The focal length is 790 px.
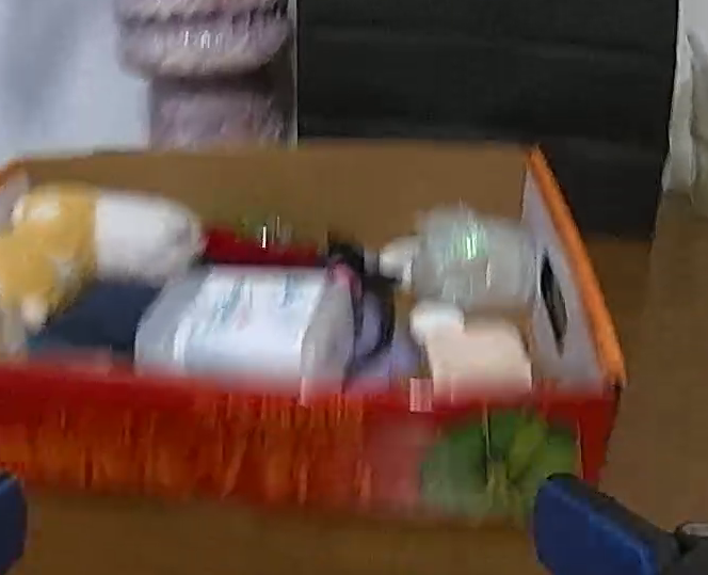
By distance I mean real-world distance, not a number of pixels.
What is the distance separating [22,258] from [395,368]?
0.204 meters

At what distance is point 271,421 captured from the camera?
0.276 meters

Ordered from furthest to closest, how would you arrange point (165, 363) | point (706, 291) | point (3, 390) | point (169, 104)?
1. point (169, 104)
2. point (706, 291)
3. point (165, 363)
4. point (3, 390)

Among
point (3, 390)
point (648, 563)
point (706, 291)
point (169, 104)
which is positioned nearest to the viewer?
point (648, 563)

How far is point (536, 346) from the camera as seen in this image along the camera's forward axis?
15.69 inches

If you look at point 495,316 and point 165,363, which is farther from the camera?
point 495,316

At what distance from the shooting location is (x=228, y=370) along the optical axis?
32.1 cm

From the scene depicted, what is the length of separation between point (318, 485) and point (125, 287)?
0.603ft

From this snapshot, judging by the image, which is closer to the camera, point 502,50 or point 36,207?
point 36,207

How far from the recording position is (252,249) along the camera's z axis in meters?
0.402

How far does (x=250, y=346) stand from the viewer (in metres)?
0.319

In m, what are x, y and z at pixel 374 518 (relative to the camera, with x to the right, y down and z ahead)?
(0.009, 0.090, 0.302)

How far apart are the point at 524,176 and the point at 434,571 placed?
0.840 ft

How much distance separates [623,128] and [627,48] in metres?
0.052

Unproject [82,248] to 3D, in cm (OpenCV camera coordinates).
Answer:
(-15.0, -2.2, 42.3)

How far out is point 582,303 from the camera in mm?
317

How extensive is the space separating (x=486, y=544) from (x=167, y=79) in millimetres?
406

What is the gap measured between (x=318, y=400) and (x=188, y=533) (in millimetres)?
81

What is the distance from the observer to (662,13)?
441 millimetres

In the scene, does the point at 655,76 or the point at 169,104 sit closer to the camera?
the point at 655,76

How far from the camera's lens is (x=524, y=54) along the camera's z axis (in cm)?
48.8

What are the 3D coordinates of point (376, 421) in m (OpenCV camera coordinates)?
(0.008, 0.047, 0.274)

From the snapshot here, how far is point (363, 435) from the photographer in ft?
0.909
